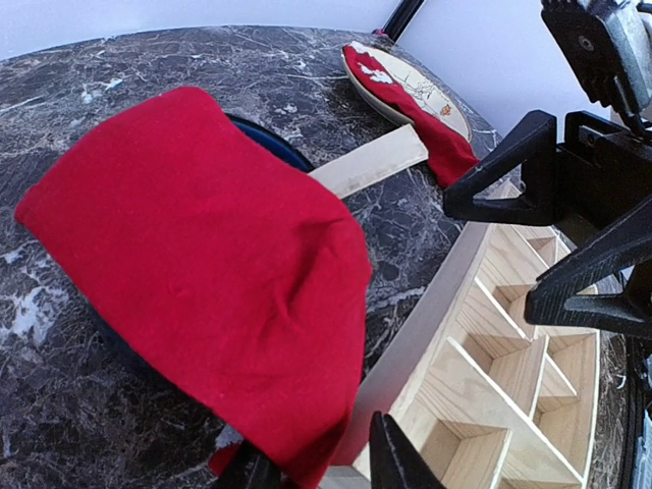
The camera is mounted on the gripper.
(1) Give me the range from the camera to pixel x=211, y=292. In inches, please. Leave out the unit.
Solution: 3.0
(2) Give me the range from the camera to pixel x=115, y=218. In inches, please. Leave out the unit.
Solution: 3.0
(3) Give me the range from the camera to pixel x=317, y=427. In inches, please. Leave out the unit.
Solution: 3.0
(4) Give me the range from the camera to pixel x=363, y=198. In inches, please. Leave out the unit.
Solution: 10.8
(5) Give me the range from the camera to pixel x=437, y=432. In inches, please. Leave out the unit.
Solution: 7.2
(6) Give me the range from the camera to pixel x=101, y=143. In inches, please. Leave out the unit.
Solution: 3.5
